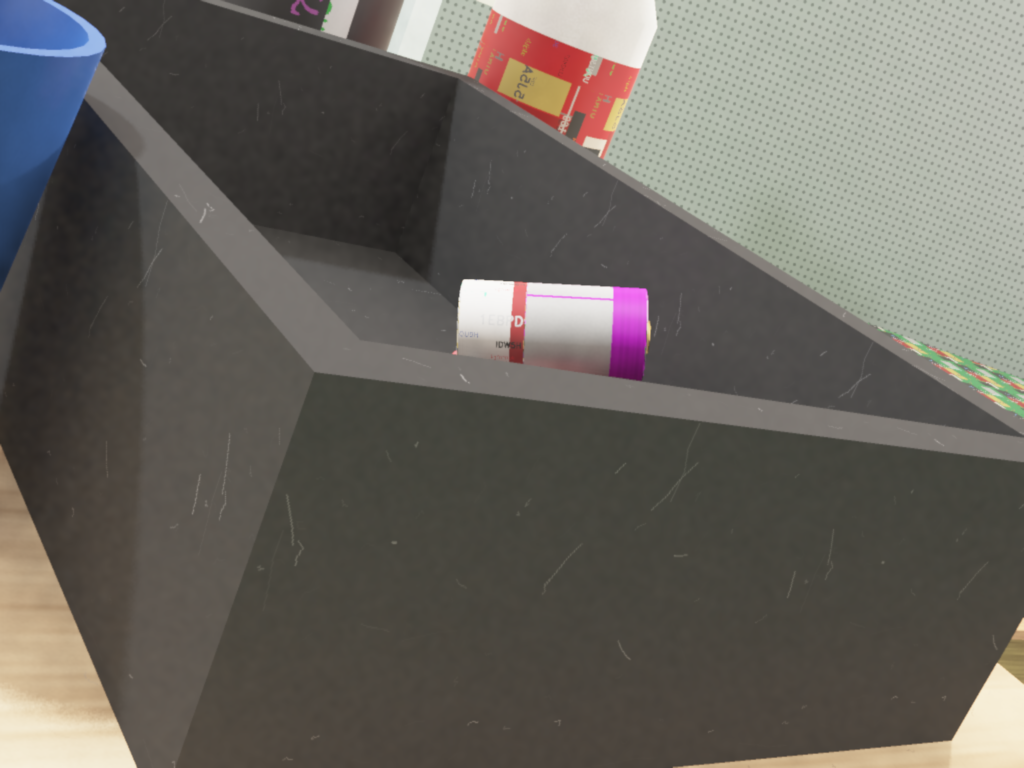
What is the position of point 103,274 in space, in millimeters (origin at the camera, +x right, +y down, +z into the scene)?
(-74, -20, 238)

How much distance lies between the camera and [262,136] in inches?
18.34

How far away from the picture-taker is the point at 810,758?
0.283m

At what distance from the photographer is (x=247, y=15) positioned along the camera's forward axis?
44.3 cm

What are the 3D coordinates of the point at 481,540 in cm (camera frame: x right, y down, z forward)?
(-0.5, 2.4, 20.2)

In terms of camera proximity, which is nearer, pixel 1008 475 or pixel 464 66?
pixel 1008 475

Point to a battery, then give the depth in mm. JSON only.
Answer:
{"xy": [556, 326], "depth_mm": 345}

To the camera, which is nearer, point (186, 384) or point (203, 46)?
point (186, 384)

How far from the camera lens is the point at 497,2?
514mm

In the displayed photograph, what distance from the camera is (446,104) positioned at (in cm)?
49.7

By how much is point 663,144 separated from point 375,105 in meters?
3.514

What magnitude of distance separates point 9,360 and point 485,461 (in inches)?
5.23

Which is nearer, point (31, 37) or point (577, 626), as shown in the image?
point (577, 626)

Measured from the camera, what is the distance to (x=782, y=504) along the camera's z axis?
0.237m

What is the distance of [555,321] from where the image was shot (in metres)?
0.345

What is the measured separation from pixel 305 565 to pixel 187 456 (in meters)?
0.029

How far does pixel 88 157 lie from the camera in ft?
0.826
